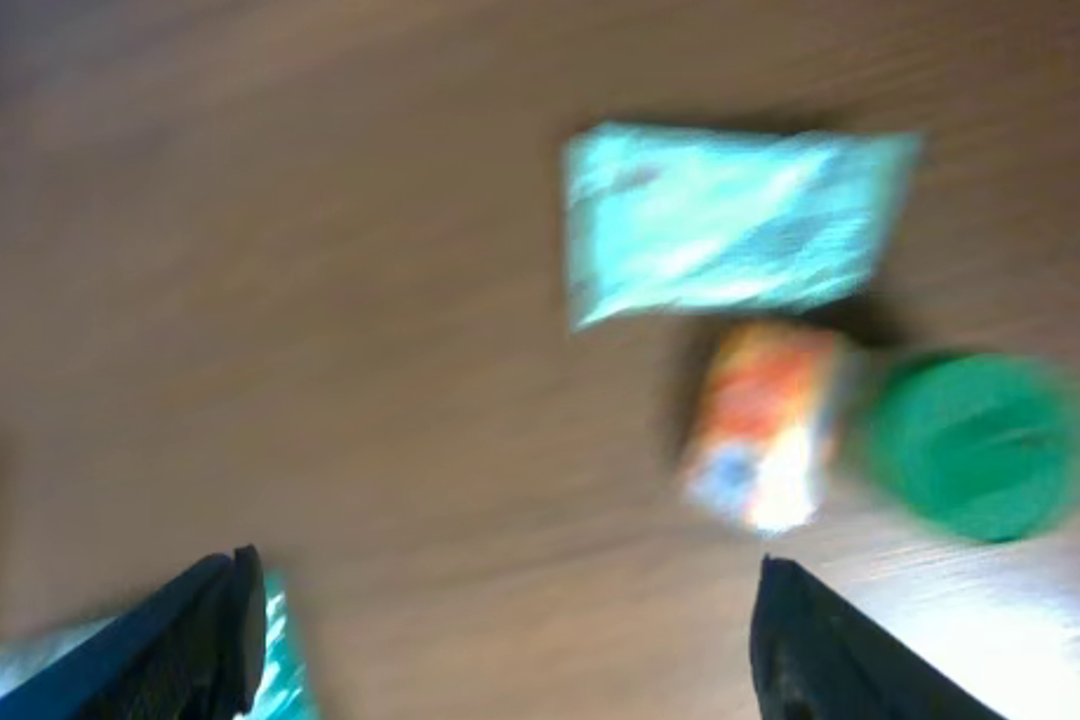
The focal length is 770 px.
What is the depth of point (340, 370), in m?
0.369
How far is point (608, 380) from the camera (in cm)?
35.3
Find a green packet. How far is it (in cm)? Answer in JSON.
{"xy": [721, 220], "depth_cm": 32.5}
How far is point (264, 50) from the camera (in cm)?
37.4
